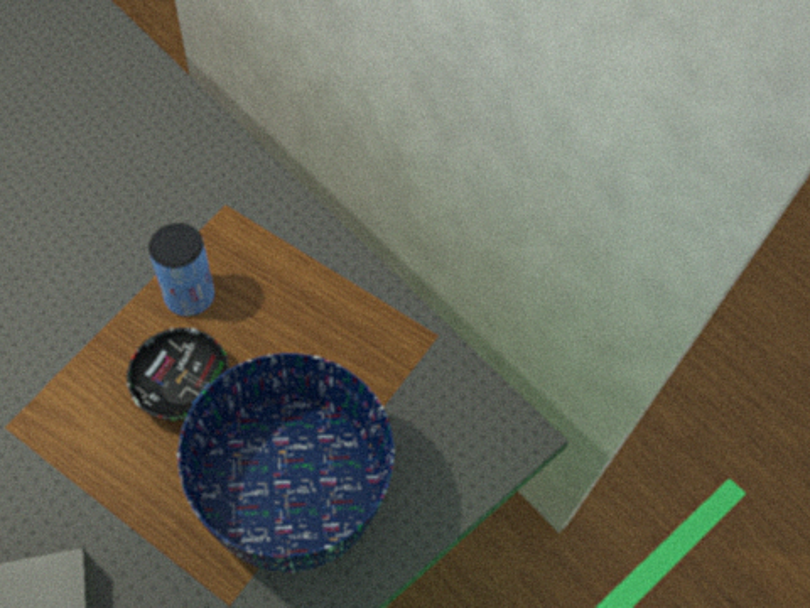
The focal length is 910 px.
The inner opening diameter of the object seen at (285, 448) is 9 inches.
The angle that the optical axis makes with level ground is 59 deg.
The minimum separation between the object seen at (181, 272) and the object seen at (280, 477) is 6 inches.
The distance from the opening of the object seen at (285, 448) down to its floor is 4 inches.
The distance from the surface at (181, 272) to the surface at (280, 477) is 11 inches.
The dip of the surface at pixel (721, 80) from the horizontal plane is 90 deg.
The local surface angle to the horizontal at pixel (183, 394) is 1 deg.
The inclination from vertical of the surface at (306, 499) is 90 deg.
